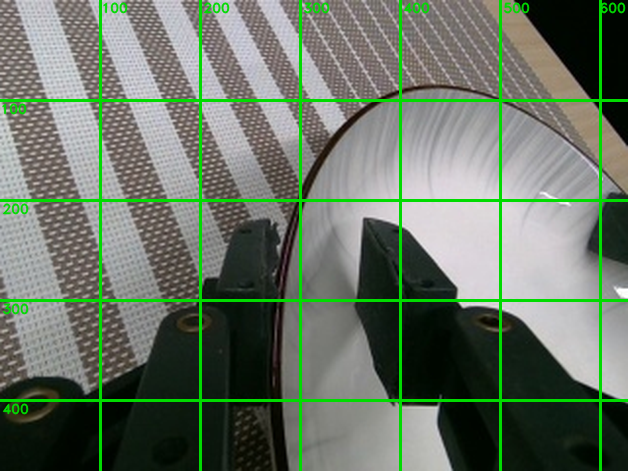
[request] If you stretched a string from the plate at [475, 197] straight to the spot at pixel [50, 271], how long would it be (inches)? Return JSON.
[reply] {"value_in": 5.6}
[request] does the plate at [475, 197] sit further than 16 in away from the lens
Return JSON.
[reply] {"value": false}
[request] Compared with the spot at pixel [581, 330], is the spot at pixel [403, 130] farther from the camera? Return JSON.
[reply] {"value": false}
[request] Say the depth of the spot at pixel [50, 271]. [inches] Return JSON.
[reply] {"value_in": 4.0}
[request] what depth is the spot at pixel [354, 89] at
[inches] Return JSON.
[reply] {"value_in": 7.1}
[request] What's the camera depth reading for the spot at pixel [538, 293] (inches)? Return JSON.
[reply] {"value_in": 6.4}
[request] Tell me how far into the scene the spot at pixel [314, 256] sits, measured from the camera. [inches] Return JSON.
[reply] {"value_in": 3.9}
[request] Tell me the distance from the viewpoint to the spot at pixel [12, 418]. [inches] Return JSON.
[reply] {"value_in": 2.0}
